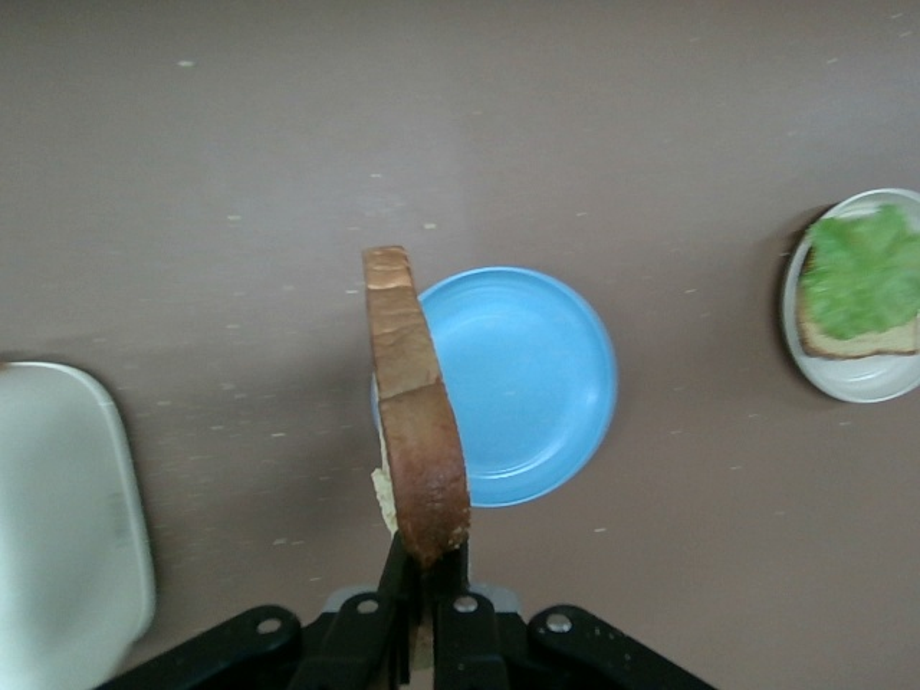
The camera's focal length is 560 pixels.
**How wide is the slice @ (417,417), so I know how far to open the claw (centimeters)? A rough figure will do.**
Roughly 2 centimeters.

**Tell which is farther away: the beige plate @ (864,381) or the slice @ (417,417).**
The beige plate.

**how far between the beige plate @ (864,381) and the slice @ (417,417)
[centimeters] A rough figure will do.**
approx 57 centimeters

